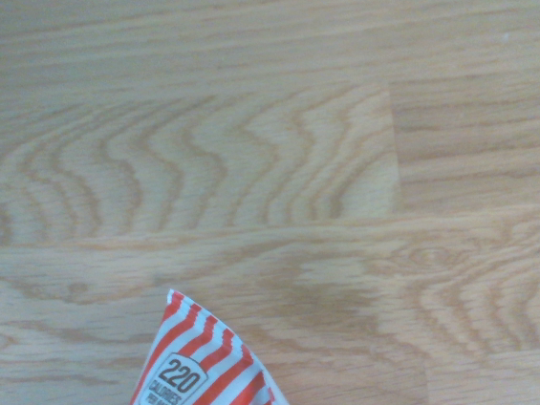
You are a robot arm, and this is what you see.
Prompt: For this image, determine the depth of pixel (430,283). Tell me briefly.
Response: Roughly 20.1 cm from the viewpoint.

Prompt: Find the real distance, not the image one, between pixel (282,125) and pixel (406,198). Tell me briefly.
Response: They're about 5.2 cm apart.

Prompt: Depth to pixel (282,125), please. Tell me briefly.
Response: Somewhere near 21.3 cm.

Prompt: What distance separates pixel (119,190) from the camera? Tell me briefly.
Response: Estimated at 20.7 cm.

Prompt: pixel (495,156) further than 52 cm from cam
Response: no

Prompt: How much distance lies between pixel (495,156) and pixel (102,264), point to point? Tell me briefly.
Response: About 14.5 cm.

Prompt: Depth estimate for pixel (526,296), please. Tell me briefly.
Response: Estimated at 20.0 cm.

